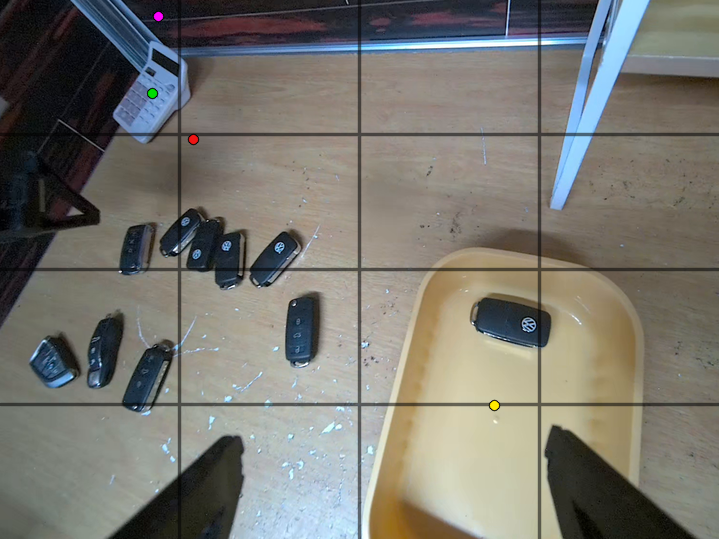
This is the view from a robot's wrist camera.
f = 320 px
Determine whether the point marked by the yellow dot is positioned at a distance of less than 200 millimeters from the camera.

Nope.

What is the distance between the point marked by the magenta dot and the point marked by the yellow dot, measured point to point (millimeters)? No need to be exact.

Close to 815 millimeters.

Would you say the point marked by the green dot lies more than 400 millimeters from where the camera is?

Yep.

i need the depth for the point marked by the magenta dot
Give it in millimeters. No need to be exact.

Depth: 628 millimeters.

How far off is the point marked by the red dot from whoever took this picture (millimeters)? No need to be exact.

I'd say 555 millimeters.

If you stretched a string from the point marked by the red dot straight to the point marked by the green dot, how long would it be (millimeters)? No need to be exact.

I get 133 millimeters.

